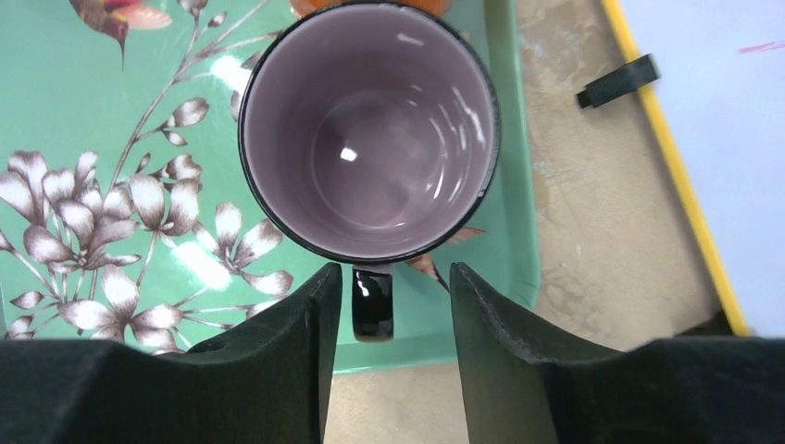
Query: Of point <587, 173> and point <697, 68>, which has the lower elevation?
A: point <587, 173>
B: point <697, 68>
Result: A: point <587, 173>
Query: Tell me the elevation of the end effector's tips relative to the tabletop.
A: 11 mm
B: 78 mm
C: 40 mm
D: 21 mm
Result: B: 78 mm
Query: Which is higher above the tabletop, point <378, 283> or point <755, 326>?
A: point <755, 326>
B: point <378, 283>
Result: B: point <378, 283>
